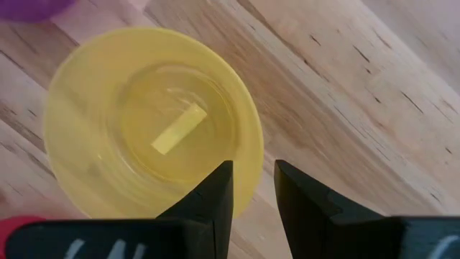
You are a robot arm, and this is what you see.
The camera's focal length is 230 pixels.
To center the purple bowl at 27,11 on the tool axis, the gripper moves 14 cm left and 8 cm up.
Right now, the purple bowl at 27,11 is 18 cm from the gripper tips.
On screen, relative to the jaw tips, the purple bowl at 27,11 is higher.
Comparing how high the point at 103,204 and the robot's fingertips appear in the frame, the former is lower.
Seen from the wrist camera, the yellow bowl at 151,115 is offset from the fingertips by 7 cm left.
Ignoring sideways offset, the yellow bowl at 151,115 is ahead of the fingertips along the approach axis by 6 cm.
